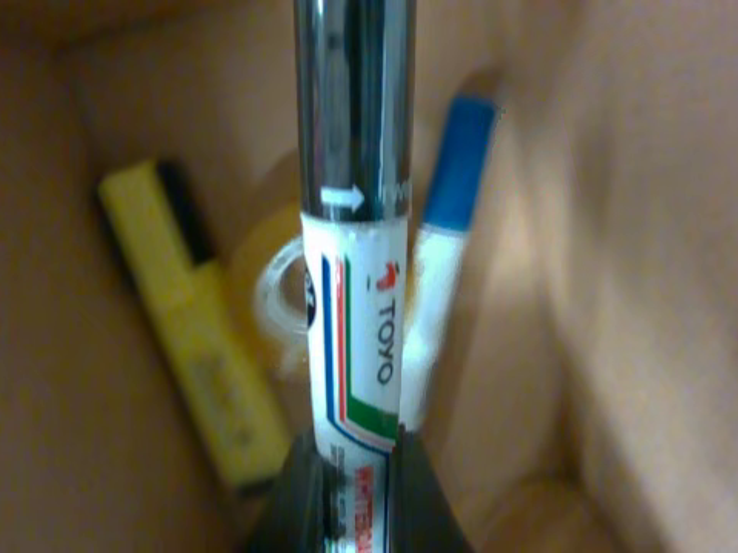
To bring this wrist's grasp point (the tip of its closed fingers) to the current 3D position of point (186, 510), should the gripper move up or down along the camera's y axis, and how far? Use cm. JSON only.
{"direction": "down", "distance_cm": 4.1}

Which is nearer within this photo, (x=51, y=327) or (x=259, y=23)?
(x=51, y=327)

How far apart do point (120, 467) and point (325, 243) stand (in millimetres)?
104

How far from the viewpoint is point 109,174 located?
0.514 feet

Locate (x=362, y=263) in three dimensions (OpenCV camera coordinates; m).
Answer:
(-0.001, -0.002, 0.068)

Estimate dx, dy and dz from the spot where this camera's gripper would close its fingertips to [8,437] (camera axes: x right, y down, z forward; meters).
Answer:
(-0.070, -0.002, 0.003)

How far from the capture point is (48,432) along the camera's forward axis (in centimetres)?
10.8

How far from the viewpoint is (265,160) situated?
0.158 metres

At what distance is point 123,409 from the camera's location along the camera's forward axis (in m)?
0.139

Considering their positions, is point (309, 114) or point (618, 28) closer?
point (309, 114)

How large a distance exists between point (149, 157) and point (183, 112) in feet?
0.059

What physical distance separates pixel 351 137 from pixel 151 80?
11.7 cm

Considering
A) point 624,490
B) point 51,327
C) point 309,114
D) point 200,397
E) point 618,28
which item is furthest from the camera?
point 200,397

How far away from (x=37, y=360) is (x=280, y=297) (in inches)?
2.61

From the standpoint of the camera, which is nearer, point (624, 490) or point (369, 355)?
point (369, 355)

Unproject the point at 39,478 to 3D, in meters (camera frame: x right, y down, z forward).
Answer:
(-0.070, 0.043, 0.103)

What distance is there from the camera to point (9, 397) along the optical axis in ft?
0.330

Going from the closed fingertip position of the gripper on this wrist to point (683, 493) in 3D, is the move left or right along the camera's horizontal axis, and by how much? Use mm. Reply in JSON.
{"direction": "right", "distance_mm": 69}

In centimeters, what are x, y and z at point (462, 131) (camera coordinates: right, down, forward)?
(2.8, -4.3, 14.9)

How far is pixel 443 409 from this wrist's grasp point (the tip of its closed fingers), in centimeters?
9.2

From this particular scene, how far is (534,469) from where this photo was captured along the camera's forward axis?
18.7 cm

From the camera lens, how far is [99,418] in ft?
0.416

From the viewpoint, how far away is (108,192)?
144 mm

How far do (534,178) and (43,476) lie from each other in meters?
0.154

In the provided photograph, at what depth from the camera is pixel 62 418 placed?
0.373 ft

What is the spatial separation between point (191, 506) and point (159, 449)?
26 mm

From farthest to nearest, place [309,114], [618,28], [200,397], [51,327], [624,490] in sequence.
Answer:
[200,397] → [624,490] → [51,327] → [618,28] → [309,114]
